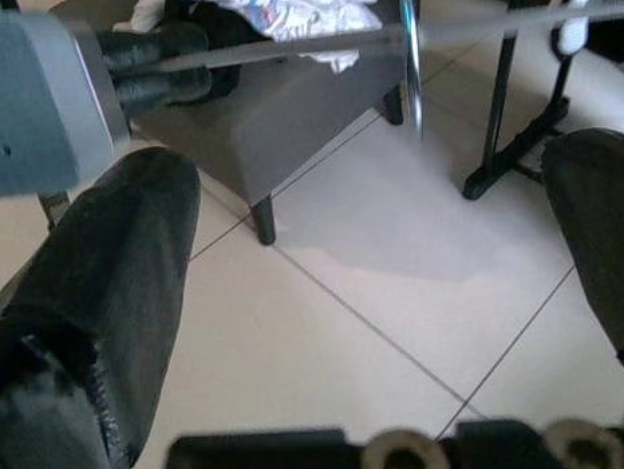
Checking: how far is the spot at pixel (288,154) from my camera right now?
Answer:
90.2 centimeters
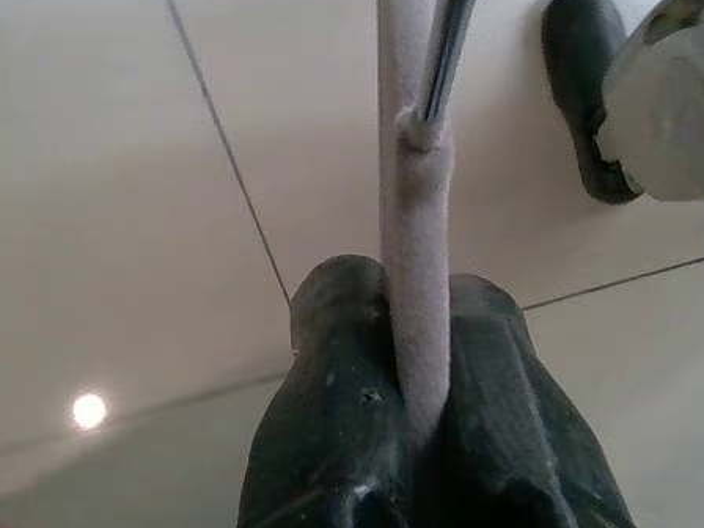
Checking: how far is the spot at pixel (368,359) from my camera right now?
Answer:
6.7 centimeters
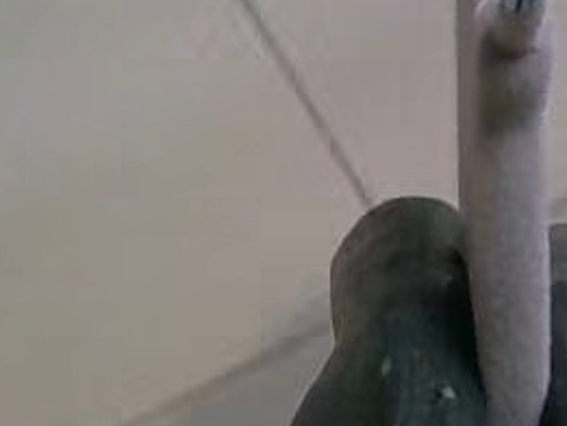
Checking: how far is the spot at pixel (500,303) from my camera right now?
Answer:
6.7 centimeters
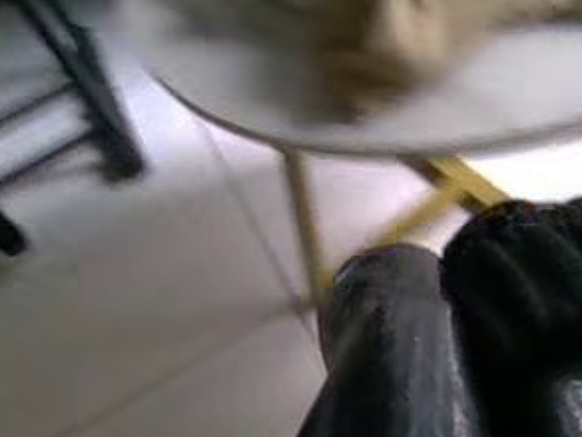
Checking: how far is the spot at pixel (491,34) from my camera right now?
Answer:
47.1 centimeters
